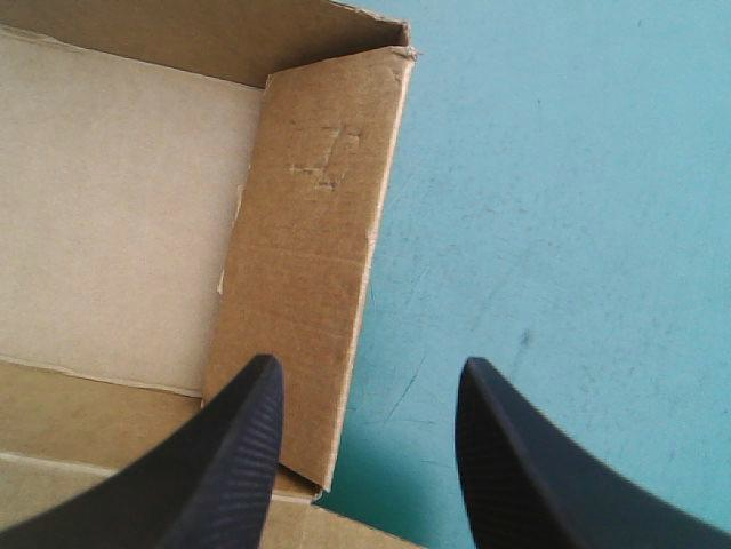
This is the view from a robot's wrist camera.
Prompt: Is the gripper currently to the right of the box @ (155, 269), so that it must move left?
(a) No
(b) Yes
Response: (b)

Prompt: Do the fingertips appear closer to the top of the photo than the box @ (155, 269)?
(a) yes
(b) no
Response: (b)

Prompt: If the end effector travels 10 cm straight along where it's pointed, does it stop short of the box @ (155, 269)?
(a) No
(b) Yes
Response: (b)

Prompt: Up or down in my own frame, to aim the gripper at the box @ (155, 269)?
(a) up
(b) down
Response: (b)

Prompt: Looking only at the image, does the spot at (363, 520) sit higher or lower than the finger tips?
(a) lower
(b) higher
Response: (a)

